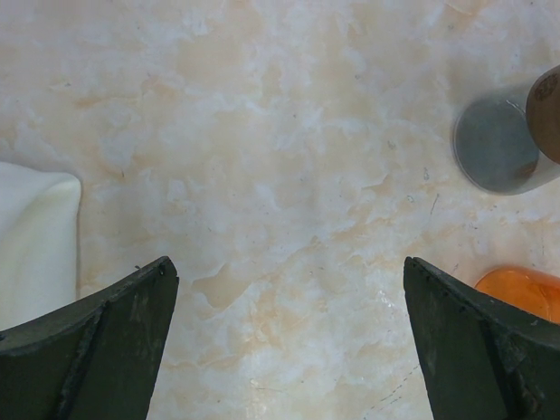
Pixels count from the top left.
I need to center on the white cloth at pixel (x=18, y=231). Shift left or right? Left.
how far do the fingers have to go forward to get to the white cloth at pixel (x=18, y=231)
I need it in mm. Roughly 73mm.
